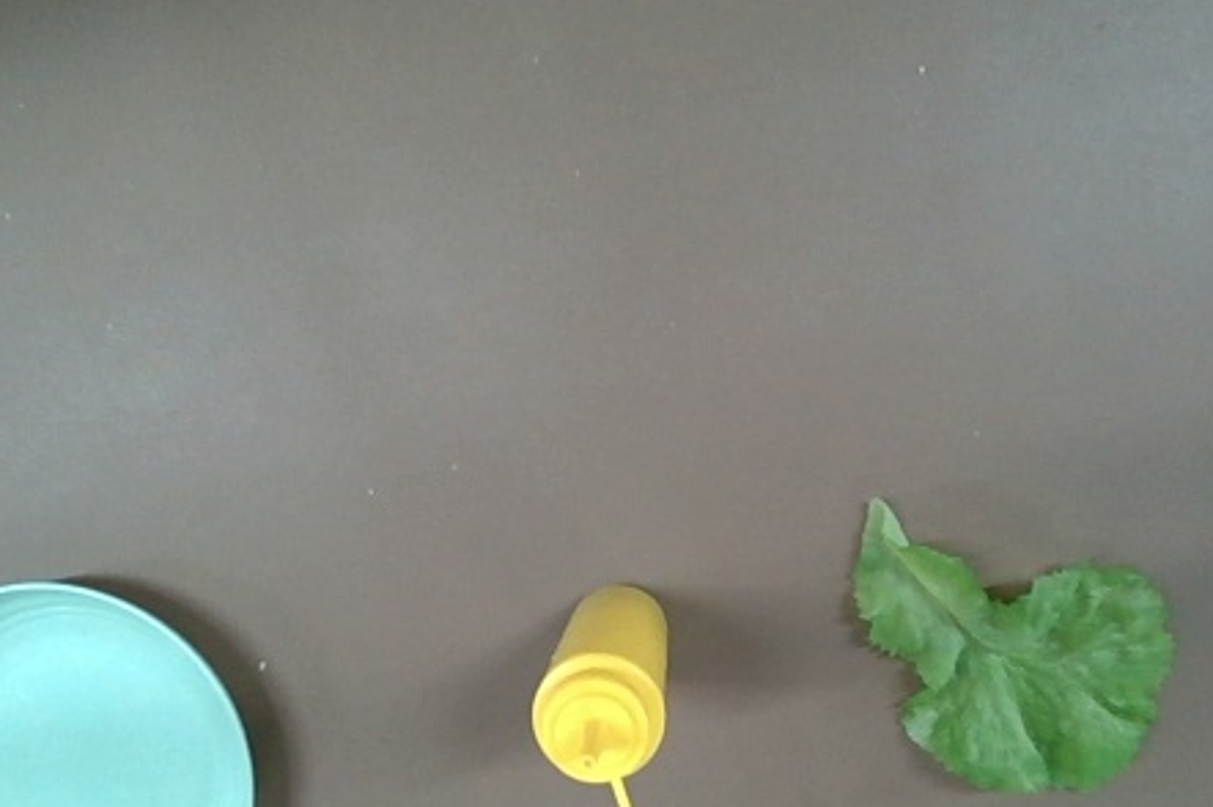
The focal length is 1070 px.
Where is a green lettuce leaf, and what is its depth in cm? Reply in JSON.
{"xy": [1041, 682], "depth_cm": 49.3}
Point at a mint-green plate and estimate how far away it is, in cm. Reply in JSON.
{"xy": [59, 745], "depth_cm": 54.4}
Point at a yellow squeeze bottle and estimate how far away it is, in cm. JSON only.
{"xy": [602, 690], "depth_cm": 36.8}
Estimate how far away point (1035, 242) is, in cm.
47.5
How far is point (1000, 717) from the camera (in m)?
0.493
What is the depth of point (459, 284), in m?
0.499
